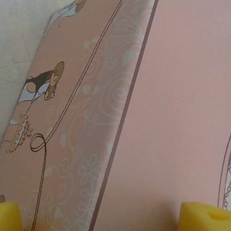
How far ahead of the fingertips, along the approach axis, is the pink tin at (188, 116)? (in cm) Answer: Roughly 2.0 centimeters ahead of the tips.
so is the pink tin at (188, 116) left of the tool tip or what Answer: nope
